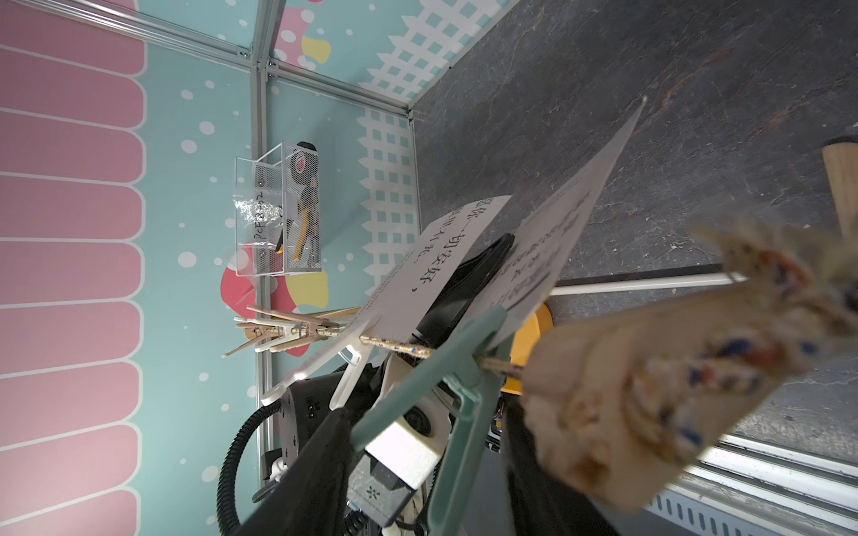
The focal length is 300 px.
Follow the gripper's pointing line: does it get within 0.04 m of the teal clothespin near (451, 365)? yes
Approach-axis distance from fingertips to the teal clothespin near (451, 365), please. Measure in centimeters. 0.9 cm
